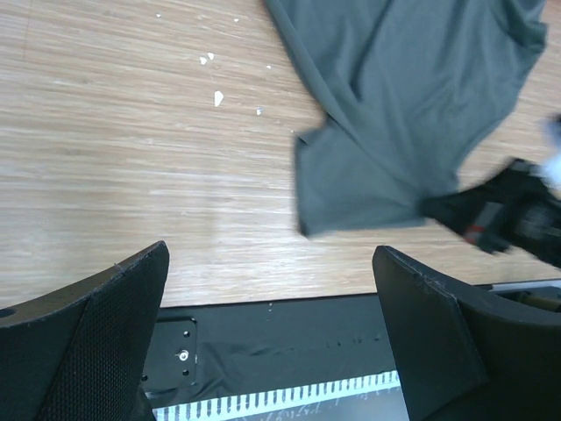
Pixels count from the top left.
From the jaws, how far left or right is the grey fabric at (414, 79)?
Answer: 185 mm right.
How far forward along the gripper's axis does the grey fabric at (414, 79) sit relative to the gripper's fingertips?
Answer: 350 mm.
